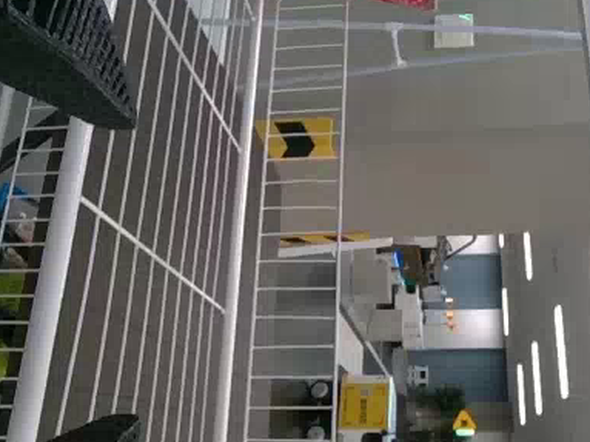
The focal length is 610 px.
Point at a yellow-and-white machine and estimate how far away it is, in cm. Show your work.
Pixel: (368, 396)
Endpoints: (339, 425), (395, 425)
Apparent size = 395 - 339 = 56 px
Actual size: about 43.7 cm
Depth = focal length * actual size / apparent size = 610 * 43.7 / 56 = 476.0 cm
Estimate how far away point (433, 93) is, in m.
1.789
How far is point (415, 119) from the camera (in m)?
1.768
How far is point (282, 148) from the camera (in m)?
1.815
